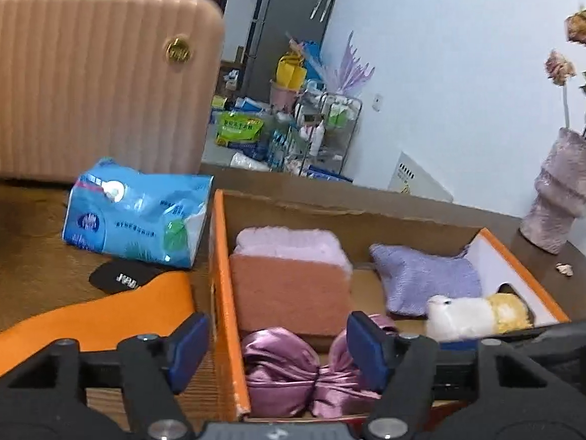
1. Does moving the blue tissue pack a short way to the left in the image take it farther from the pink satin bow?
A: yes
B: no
A
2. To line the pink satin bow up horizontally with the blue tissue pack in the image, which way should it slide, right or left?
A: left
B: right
A
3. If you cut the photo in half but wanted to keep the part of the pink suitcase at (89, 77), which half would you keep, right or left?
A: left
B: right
A
